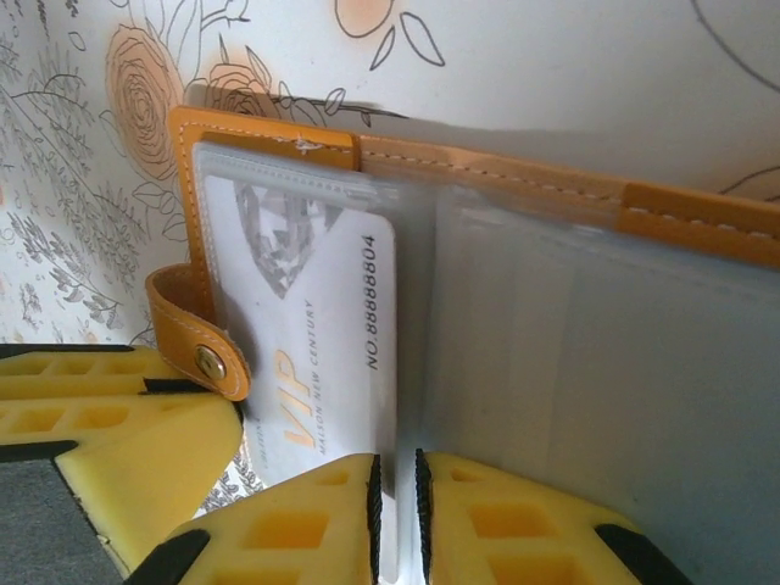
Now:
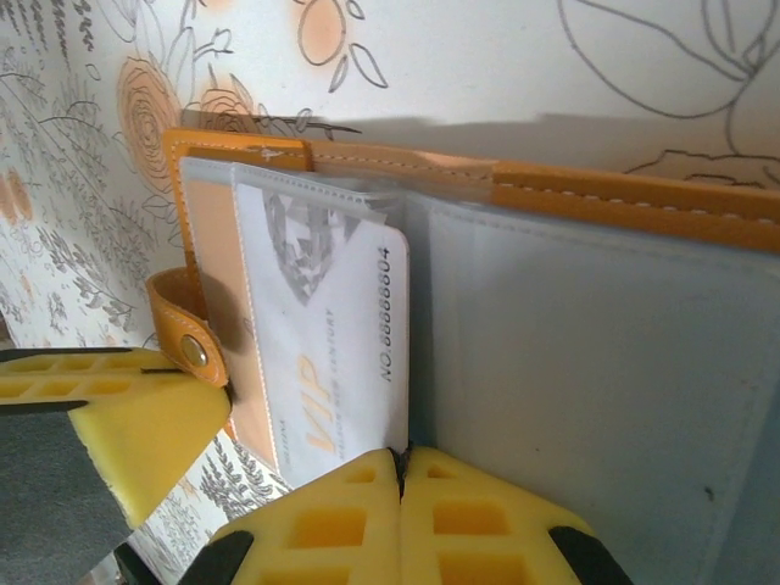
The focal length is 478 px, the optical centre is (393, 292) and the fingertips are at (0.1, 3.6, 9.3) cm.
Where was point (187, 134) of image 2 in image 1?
[198, 115]
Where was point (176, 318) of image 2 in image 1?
[187, 326]
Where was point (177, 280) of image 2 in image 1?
[178, 279]
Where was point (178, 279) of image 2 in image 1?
[180, 278]
